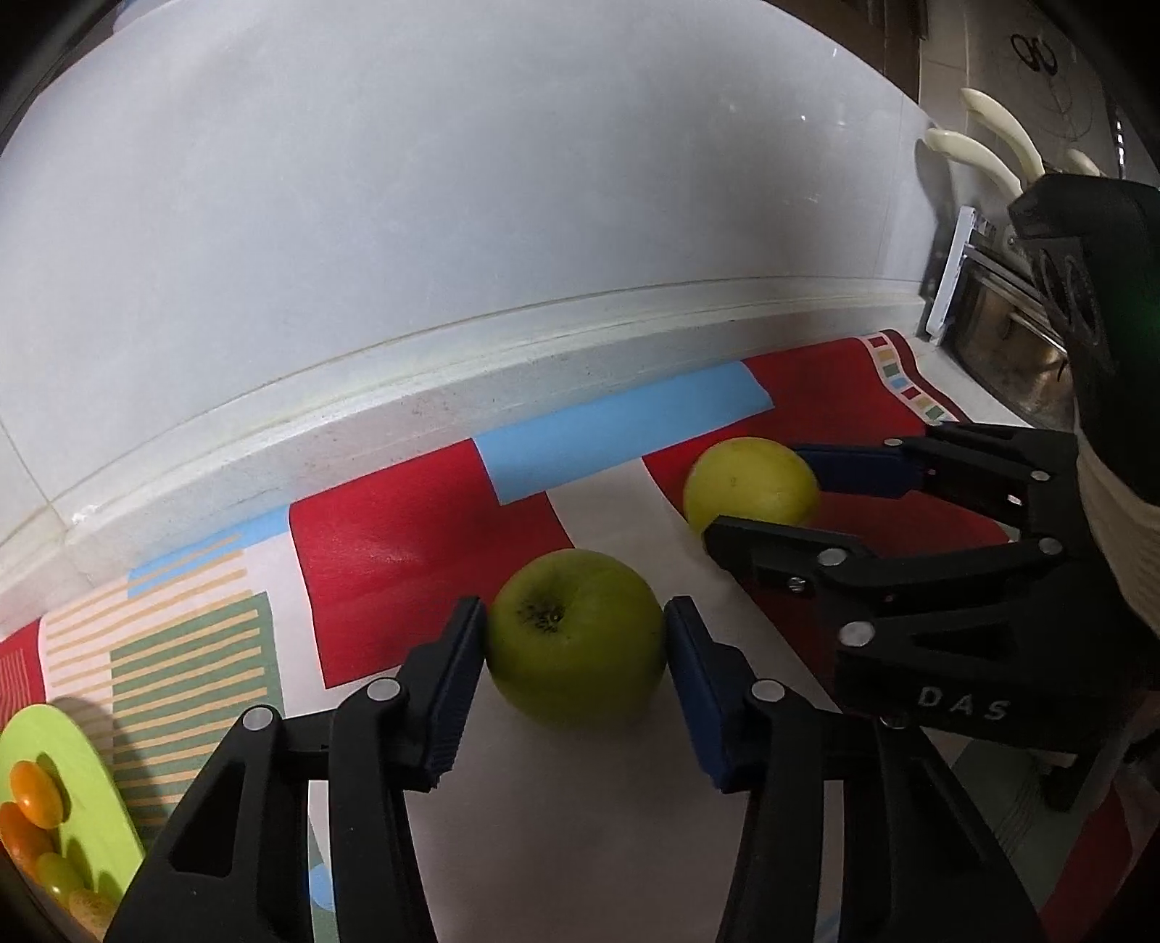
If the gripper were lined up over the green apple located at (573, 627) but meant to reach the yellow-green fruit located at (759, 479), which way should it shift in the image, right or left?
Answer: right
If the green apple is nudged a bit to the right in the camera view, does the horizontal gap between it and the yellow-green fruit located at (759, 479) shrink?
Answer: yes
